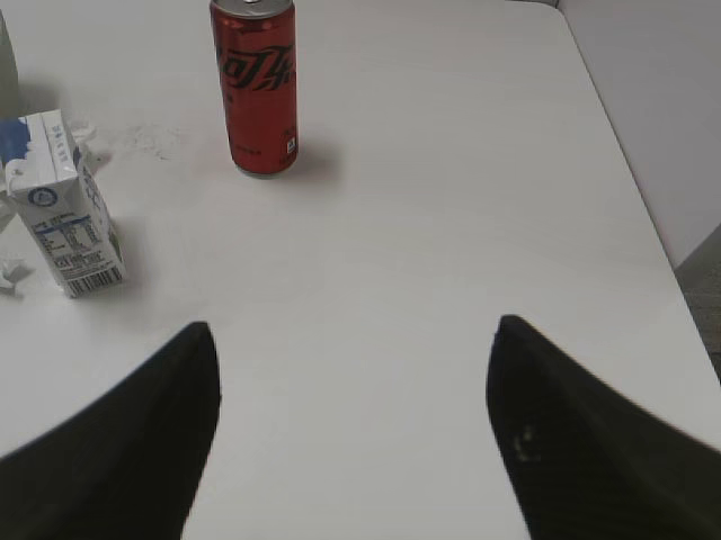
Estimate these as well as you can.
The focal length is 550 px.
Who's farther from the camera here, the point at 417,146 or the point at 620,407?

point at 417,146

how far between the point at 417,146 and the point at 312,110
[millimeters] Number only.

105

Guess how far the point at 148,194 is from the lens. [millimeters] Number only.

440

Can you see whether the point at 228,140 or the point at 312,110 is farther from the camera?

point at 312,110

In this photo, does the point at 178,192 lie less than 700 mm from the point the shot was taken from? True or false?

true

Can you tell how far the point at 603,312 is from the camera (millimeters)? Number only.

412

